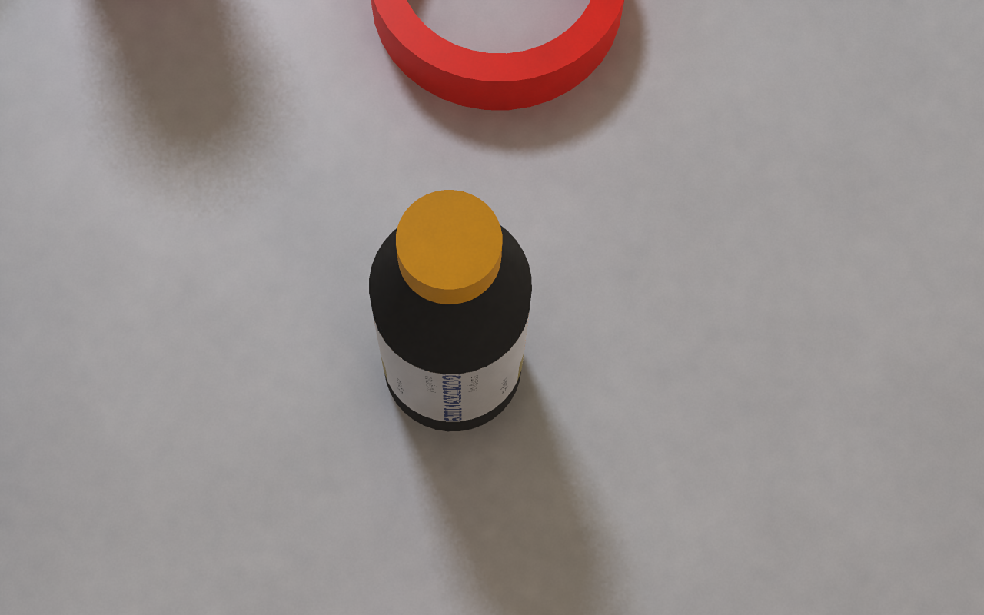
From where the picture was taken, the bottle located at [450, 311] is about 0.425 m away.
The estimated distance from the bottle located at [450, 311] to pixel [98, 159] is 0.198 m.
Measured in 3D, the distance from pixel [368, 485] to pixel [421, 200] is 0.140 m.
Comparing pixel [421, 200] and pixel [368, 485], the more distant object is pixel [368, 485].
In this photo, of pixel [370, 281] and pixel [98, 159], the one closer to the camera is pixel [370, 281].
The image puts pixel [598, 11] at a depth of 0.551 m.
